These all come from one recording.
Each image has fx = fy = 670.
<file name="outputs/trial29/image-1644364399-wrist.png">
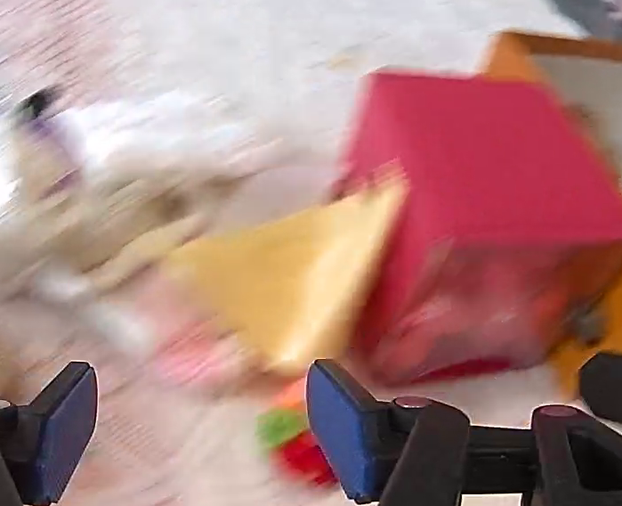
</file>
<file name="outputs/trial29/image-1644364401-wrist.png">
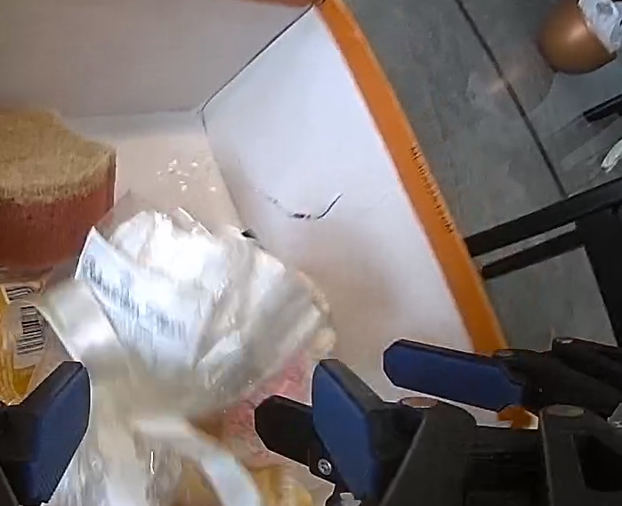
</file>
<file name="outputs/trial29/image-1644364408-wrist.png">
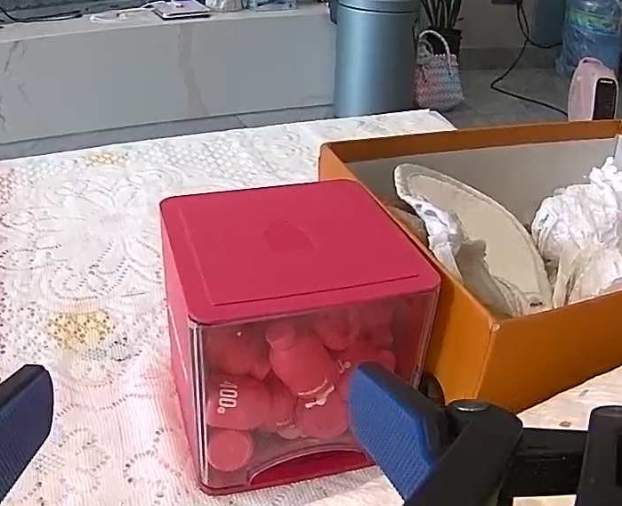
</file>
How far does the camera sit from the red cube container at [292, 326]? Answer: The camera is 28.9 centimetres from the red cube container at [292, 326].
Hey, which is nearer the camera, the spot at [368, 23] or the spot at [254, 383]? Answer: The spot at [254, 383], it seems.
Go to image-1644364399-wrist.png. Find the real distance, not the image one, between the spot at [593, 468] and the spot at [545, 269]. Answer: Roughly 21.4 centimetres.
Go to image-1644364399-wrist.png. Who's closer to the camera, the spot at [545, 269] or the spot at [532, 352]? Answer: The spot at [545, 269] is in front.
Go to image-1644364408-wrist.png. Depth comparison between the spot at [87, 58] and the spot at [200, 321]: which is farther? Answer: It's the spot at [87, 58].
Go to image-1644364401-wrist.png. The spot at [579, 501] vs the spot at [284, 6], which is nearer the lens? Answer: The spot at [579, 501] is nearer.
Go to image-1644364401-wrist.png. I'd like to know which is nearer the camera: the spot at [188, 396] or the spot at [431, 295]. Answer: The spot at [188, 396], it seems.
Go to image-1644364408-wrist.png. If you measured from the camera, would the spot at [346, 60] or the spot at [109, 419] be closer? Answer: Going with the spot at [109, 419].
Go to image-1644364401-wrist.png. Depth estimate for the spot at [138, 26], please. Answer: The depth is 23.1 centimetres.
